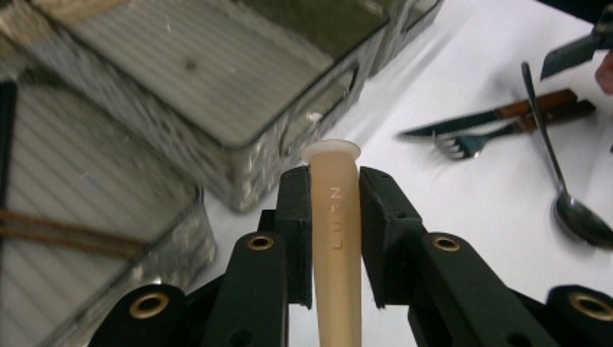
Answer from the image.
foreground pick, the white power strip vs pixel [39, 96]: White power strip not visible
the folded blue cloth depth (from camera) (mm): Not in view
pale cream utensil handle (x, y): [336, 217]
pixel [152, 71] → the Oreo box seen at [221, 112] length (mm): Not in frame
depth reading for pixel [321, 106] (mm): 199
